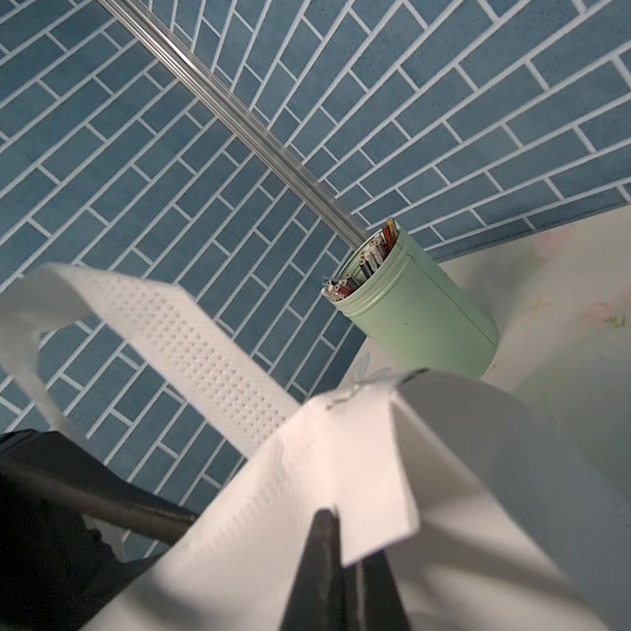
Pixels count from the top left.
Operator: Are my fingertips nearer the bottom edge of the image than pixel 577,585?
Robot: no
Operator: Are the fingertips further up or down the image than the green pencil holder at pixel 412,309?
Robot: down
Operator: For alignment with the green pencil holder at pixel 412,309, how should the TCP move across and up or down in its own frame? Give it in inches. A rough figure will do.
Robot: 3 inches right; 5 inches down
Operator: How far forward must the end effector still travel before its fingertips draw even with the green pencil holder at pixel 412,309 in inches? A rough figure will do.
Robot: 12 inches
